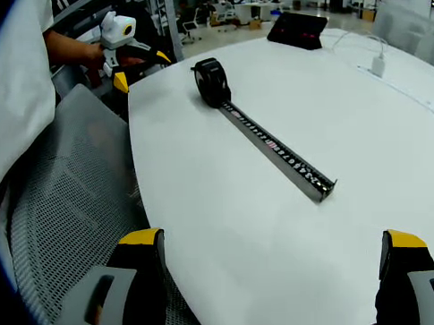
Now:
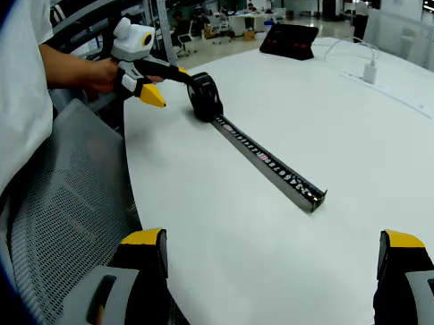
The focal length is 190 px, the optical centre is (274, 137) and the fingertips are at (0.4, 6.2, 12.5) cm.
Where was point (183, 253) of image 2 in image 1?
[186, 242]
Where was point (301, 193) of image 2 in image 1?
[310, 182]
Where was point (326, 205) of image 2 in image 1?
[335, 195]
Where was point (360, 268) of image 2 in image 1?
[363, 262]
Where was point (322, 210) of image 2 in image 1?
[331, 200]
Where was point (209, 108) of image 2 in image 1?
[217, 94]
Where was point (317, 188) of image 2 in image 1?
[326, 178]
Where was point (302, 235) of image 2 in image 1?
[308, 226]
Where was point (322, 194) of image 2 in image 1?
[331, 184]
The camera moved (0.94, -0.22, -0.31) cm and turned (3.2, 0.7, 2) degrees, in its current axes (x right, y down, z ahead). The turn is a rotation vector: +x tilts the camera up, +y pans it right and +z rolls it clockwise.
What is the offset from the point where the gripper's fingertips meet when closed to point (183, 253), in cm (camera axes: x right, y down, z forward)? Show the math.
In image 1: (186, 242)
Lens distortion: too large to triangulate
Depth by eye: about 15.9 cm
Right of the camera: about -9.7 cm
Down from the camera: about 12.5 cm
From the fingertips = (right, down, depth) - fingertips = (-9.7, 12.5, 15.9) - (0.4, 6.2, 12.5) = (-10.1, 6.3, 3.4) cm
Between the fingers? no
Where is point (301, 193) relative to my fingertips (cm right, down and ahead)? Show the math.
In image 1: (310, 182)
Lens distortion: small
With the camera's turn undone = (310, 182) rotated by (-3.2, -0.7, -2) degrees = (310, 192)
Parallax in x = 310 - 301 = 9 px, too small to triangulate
Depth by eye: about 20.9 cm
Right of the camera: about 3.1 cm
Down from the camera: about 6.4 cm
From the fingertips = (right, down, depth) - fingertips = (3.1, 6.4, 20.9) - (0.4, 6.2, 12.5) = (2.7, 0.2, 8.4) cm
Between the fingers? no
